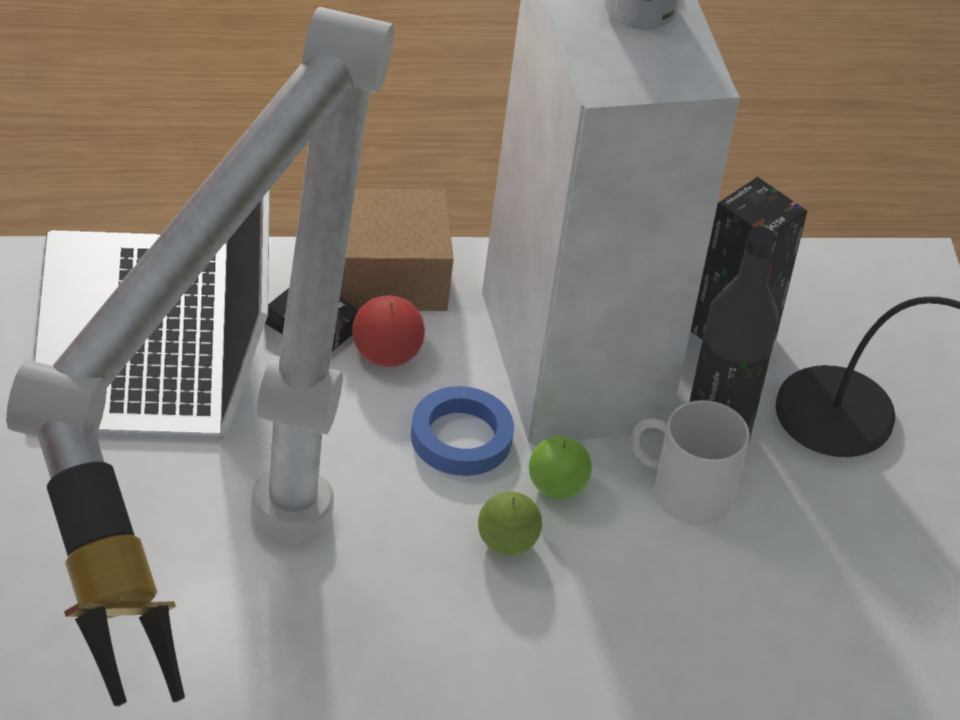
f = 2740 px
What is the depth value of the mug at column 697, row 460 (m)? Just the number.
2.91
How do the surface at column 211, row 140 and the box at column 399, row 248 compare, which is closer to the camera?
box at column 399, row 248
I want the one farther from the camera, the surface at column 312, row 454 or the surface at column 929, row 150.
surface at column 929, row 150
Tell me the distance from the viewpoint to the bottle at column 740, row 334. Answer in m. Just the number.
2.93
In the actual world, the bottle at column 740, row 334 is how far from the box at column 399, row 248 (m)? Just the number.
0.43
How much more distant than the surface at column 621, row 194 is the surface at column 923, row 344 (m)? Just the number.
0.42
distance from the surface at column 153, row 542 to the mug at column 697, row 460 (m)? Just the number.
0.58
